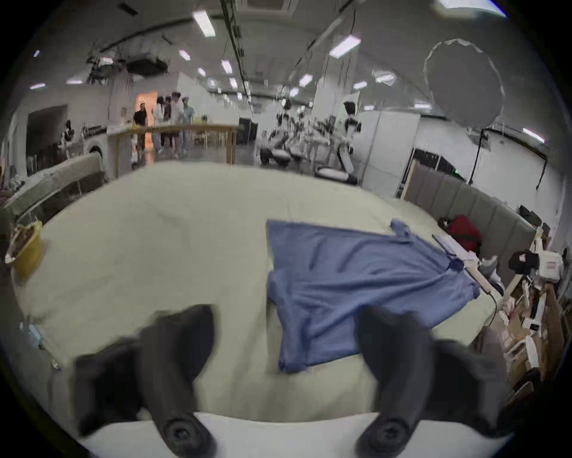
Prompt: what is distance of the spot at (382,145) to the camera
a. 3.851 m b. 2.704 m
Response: b.

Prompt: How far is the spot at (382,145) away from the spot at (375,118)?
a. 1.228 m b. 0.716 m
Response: b.

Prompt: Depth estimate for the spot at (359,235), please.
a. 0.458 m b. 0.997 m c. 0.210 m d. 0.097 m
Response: a.

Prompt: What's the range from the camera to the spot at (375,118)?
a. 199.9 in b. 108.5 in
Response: b.

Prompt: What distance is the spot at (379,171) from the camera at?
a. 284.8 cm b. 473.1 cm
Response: a.

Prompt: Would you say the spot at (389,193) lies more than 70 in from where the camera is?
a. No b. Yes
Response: b.

